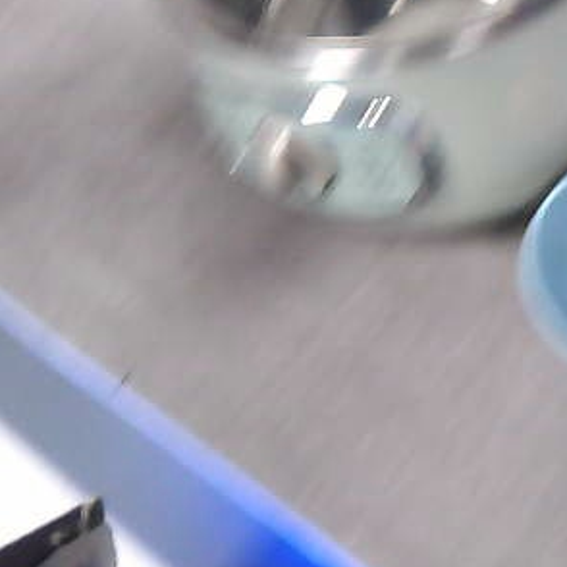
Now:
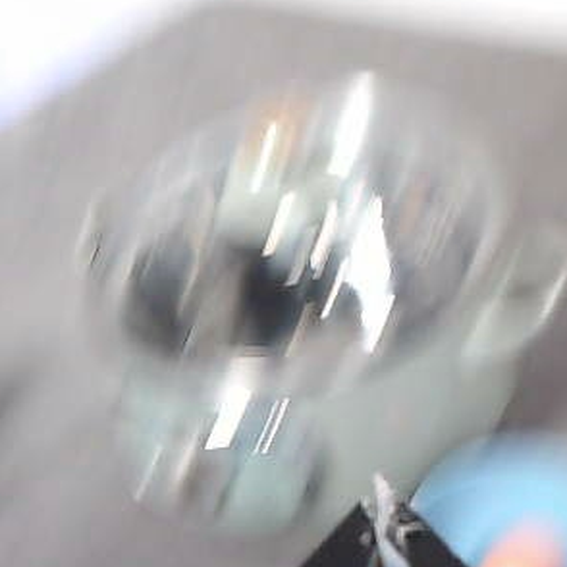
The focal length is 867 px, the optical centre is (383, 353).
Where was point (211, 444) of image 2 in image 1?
[309, 119]
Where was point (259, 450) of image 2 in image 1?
[366, 123]
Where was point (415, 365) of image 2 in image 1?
[559, 12]
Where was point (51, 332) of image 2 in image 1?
[122, 0]
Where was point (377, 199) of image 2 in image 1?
out of view
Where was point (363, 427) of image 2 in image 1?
[490, 97]
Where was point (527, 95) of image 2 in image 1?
out of view
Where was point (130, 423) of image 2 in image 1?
[213, 101]
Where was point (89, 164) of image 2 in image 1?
out of view
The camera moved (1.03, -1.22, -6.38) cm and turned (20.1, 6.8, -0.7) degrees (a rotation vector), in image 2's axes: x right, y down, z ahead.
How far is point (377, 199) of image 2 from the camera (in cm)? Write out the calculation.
In image 1: out of view, so can't triangulate
Depth ≈ 54.4 cm
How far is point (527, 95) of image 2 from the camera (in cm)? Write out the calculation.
In image 1: out of view, so can't triangulate
Depth ≈ 82.1 cm
